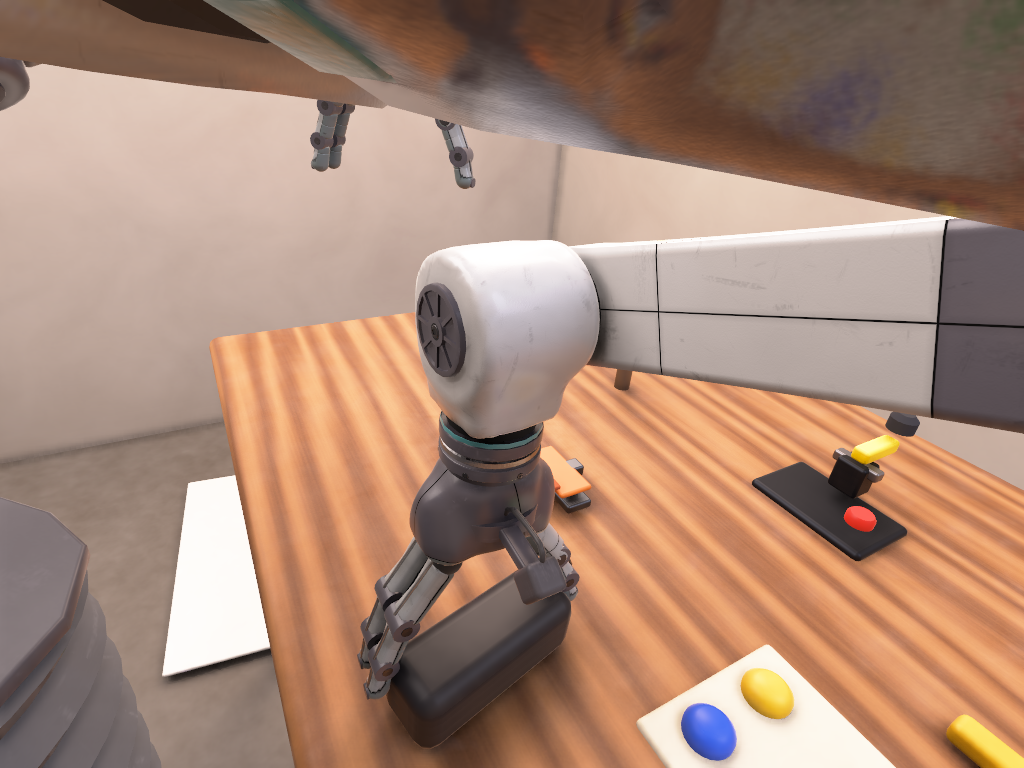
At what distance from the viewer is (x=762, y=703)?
1.300 feet

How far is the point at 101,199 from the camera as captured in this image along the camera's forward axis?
1.48 metres

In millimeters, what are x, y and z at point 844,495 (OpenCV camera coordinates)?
(365, 122, 616)

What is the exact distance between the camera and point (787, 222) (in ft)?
4.41

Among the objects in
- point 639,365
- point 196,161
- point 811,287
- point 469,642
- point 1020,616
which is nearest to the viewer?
point 811,287

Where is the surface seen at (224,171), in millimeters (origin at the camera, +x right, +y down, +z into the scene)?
(-811, -599, 1583)

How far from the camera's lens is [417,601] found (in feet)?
1.10

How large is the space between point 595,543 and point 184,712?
1008 mm

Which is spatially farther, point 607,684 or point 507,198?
point 507,198

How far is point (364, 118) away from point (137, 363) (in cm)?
101.1

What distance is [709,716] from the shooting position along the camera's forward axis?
38.0cm

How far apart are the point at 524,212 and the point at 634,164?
1.616 ft

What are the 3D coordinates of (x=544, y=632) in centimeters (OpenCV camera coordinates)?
(2.3, 17.5, 39.6)

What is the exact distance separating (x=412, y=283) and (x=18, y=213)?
1075 mm

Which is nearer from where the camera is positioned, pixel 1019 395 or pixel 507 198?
pixel 1019 395

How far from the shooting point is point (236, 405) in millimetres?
695

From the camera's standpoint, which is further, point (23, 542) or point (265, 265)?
point (265, 265)

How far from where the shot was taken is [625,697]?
15.92 inches

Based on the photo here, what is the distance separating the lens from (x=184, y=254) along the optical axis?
5.345 feet

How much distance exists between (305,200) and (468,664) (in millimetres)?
1663

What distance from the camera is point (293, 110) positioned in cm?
159.6

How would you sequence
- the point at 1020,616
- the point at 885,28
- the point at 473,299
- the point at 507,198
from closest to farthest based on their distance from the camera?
the point at 885,28 → the point at 473,299 → the point at 1020,616 → the point at 507,198

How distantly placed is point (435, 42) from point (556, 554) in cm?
39.5
